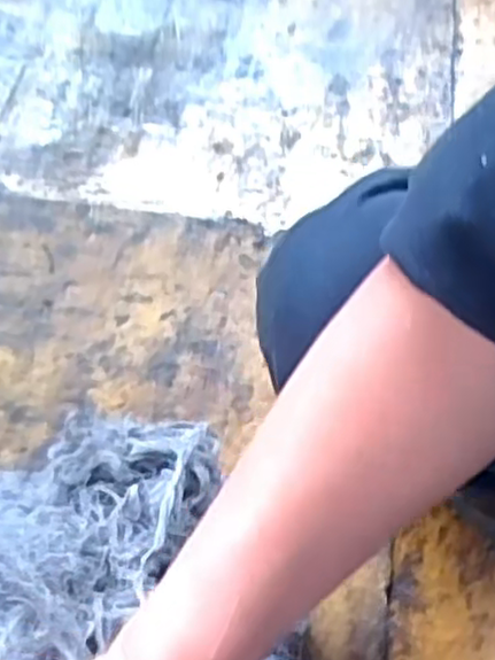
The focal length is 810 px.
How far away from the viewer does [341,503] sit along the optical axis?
28.9 cm

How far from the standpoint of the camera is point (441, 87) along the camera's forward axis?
1.009 metres

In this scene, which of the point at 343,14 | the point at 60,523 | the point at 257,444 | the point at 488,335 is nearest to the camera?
the point at 488,335

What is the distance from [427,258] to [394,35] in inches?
35.78

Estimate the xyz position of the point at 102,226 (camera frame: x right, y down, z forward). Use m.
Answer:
(-0.168, -0.120, 0.939)

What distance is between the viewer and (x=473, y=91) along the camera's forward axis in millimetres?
1012

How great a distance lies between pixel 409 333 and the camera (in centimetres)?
27.3

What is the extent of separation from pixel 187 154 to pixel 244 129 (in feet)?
0.257

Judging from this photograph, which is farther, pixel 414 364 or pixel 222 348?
pixel 222 348

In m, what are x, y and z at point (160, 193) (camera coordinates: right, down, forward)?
(-0.105, -0.165, 0.969)

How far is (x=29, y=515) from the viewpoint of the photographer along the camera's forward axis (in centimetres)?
65.2

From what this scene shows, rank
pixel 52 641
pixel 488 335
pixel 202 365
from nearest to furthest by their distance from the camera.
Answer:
pixel 488 335 → pixel 52 641 → pixel 202 365

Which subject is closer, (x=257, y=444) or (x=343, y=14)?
(x=257, y=444)

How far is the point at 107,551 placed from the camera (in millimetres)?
646

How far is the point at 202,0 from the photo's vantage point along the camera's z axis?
1175 mm

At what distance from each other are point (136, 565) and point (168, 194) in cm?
48.8

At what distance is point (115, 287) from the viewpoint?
0.897 m

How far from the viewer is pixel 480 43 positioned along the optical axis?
1.048m

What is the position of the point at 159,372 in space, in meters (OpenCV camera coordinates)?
(-0.092, 0.044, 0.848)

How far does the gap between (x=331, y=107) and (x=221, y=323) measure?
13.52 inches

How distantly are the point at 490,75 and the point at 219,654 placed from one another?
2.990ft

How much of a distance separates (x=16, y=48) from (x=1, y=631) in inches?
32.40

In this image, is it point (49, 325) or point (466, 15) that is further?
point (466, 15)
